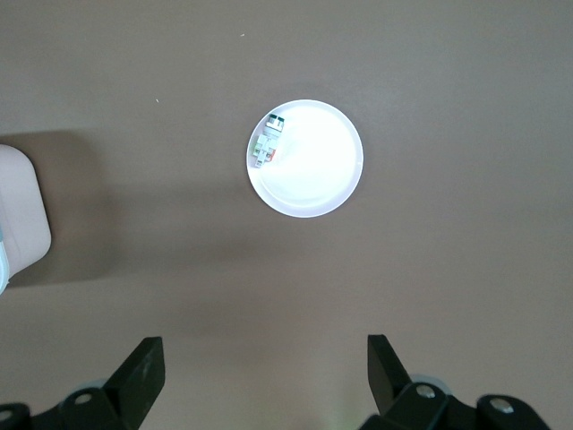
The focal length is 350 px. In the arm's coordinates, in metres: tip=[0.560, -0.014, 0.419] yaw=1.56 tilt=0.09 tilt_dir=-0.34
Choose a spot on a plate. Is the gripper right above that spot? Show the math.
Plate: at (313, 172)
Spot straight below the gripper: (286, 202)
Offset right in the image ≈ 0.045 m
Offset up in the image ≈ 0.049 m
Image right, in the arm's axes = (cos(yaw), sin(yaw)) = (cos(1.56), sin(1.56)) = (0.011, 1.000)
Image up, in the arm's axes = (-sin(yaw), cos(yaw)) = (-1.000, 0.011)
Move = offset right * image right + offset up * image up = 0.045 * (0.011, 1.000) + 0.049 * (-1.000, 0.011) = (-0.049, 0.046) m
New position = tip + move = (0.560, -0.014) + (-0.049, 0.046) = (0.511, 0.032) m
Length of the move = sqrt((-0.049)^2 + 0.046^2) = 0.067 m
Lined up (within 0.02 m)? 0.067 >= 0.02, so no
